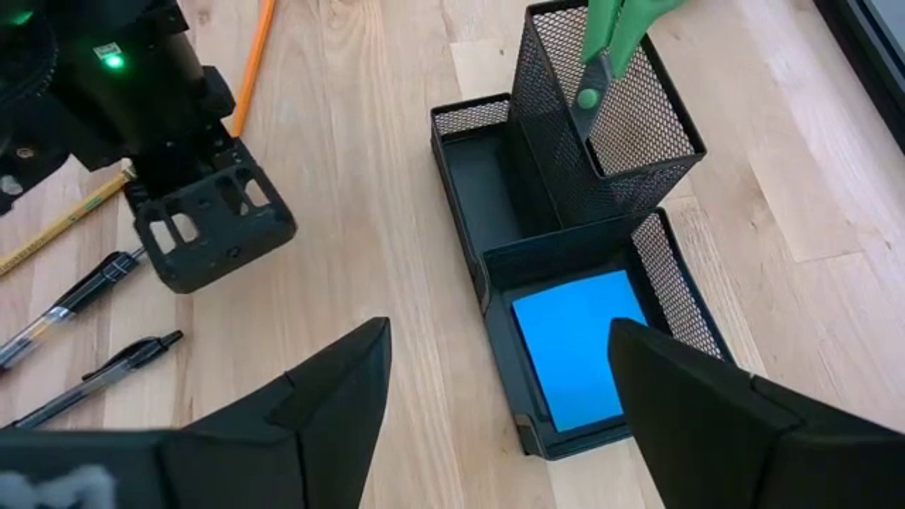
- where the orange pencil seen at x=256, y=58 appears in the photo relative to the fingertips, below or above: above
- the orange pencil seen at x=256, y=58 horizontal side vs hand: left
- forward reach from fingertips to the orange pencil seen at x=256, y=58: 26 centimeters
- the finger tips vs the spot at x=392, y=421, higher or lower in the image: higher
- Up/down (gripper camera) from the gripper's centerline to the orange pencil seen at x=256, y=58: up
